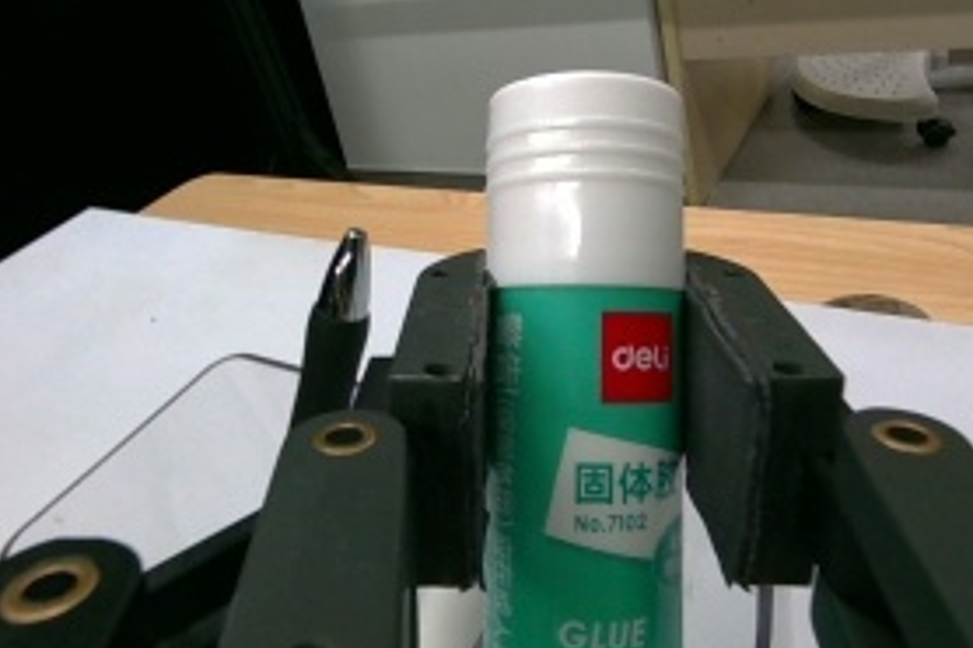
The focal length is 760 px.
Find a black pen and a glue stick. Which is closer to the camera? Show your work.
Black pen: pixel (341, 309), depth ≈ 14.1 cm
Glue stick: pixel (582, 562), depth ≈ 8.7 cm
Comparison: 8.7 < 14.1
Closer: glue stick
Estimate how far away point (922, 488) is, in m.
0.062
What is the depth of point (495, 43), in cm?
155.2
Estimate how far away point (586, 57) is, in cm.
146.6
